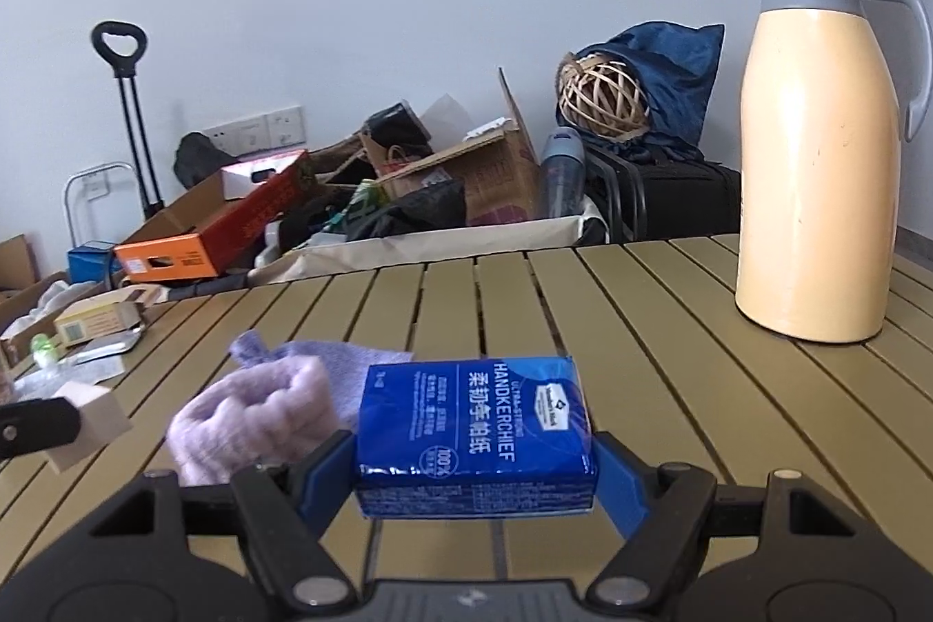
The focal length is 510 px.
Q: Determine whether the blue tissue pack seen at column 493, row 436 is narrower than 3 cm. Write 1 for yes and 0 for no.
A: 0
